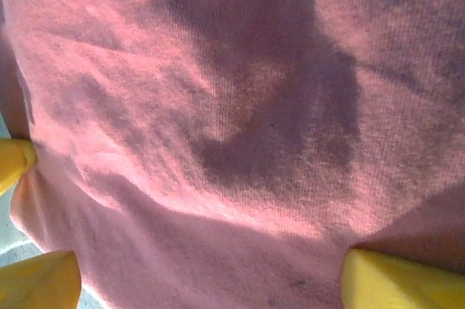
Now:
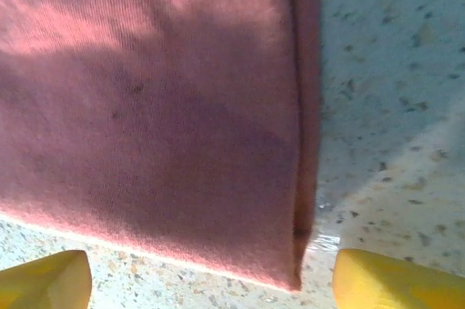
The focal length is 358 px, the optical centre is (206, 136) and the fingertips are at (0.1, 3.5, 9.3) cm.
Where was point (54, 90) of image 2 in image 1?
[207, 251]
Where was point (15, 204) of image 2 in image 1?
out of view
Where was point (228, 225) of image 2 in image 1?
out of view
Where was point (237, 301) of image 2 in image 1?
out of view
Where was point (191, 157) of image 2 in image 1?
out of view
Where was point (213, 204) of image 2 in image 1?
out of view
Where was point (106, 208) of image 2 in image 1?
out of view
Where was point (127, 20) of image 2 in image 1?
[296, 229]
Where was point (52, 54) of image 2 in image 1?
[210, 221]
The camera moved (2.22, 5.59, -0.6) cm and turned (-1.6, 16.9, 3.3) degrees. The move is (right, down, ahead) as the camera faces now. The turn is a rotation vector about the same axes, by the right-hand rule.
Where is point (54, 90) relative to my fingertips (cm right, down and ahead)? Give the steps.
In image 1: (207, 251)
Lens distortion: small
Corrected for the turn = (207, 251) rotated by (1.6, -16.9, -3.3) degrees = (106, 247)
Shift in y = 247 - 90 = 157 px
Pixels from centre = 247 - 136 = 111 px
Depth = (focal length * move down - pixels from centre * move ahead) / shift = (358 * 5.59 - 111 * (-0.6)) / 157 = (2001.22 - (-66.6)) / 157 = 2067.82 / 157 = 13.2 cm
Right of the camera = (x - centre x) * depth / focal length = (54 - 206) * 13.2 / 358 = -5.6 cm
Down from the camera = (y - centre y) * depth / focal length = (90 - 136) * 13.2 / 358 = -1.7 cm
Offset = (right, down, depth) - fingertips = (-5.6, -1.7, 13.2) - (0.1, 3.5, 9.3) = (-5.7, -5.2, 3.9) cm
Between the fingers? no
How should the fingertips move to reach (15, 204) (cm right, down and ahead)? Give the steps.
In image 1: out of view, so can't triangulate
Depth: about 14.4 cm
Right of the camera = (x - centre x) * depth / focal length = (15 - 206) * 14.4 / 358 = -7.7 cm
Down from the camera = (y - centre y) * depth / focal length = (204 - 136) * 14.4 / 358 = 2.7 cm
Offset = (right, down, depth) - fingertips = (-7.7, 2.7, 14.4) - (0.1, 3.5, 9.3) = (-7.8, -0.8, 5.1) cm
Between the fingers? no
